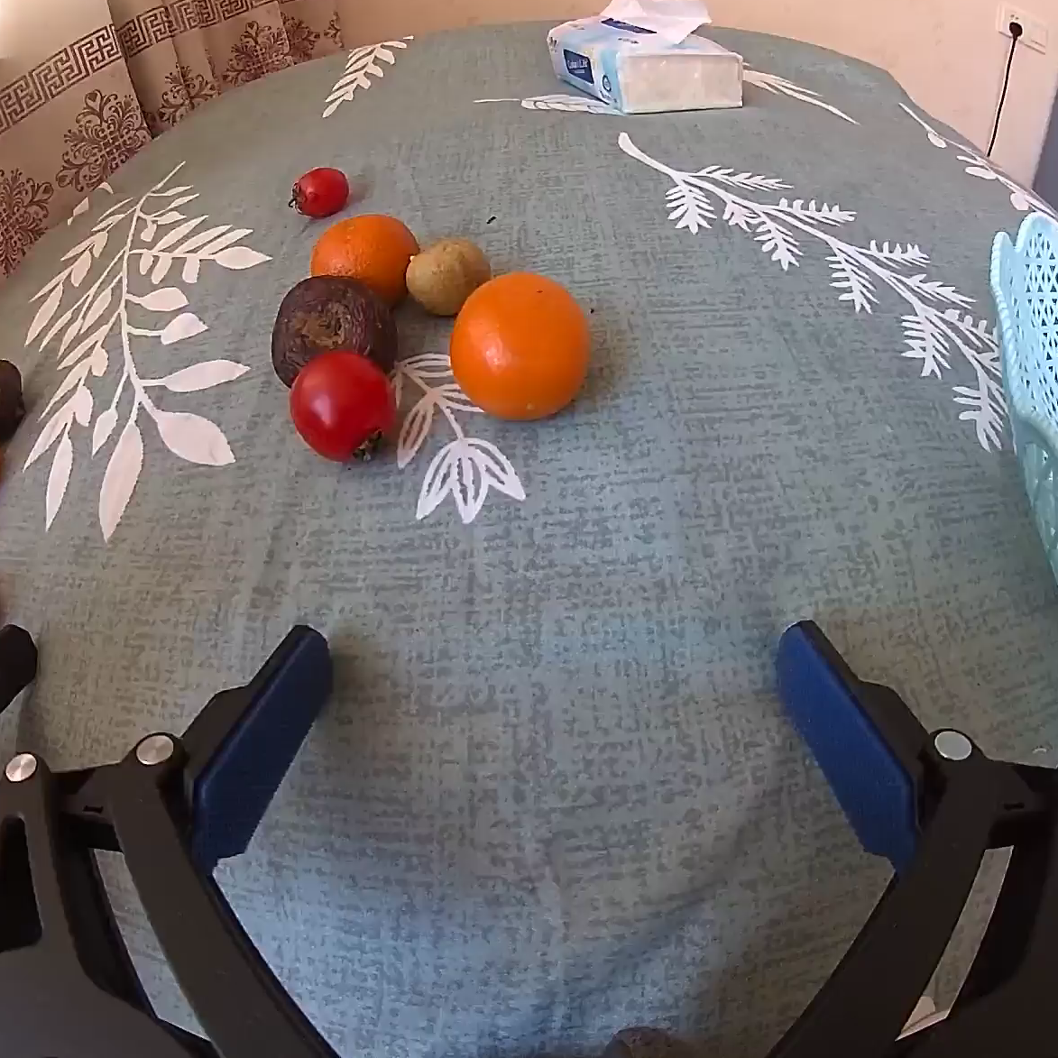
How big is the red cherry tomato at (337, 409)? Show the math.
Actual size ~ 2.7 cm
Opposite edges: (309, 445), (375, 363)
Apparent size = sqrt((375 - 309)**2 + (445 - 363)**2) = 105 px
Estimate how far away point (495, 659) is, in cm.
11.0
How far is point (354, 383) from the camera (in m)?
0.132
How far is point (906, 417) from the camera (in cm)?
14.1
